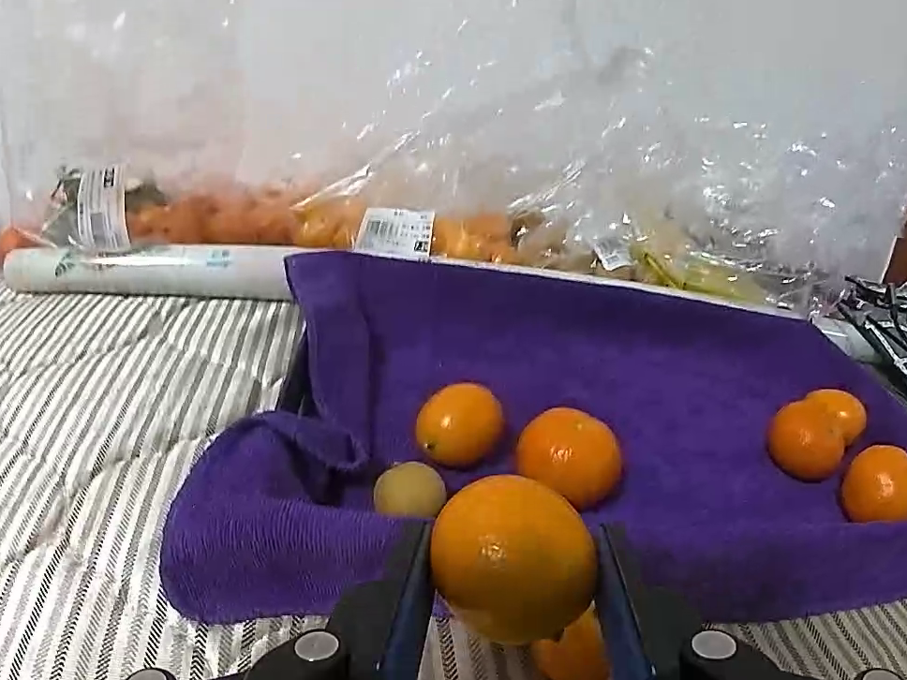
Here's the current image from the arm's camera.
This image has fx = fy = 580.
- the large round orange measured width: 0.030 meters
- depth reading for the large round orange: 0.098 meters
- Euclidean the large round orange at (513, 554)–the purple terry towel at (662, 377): 0.248 meters
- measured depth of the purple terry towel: 0.327 meters
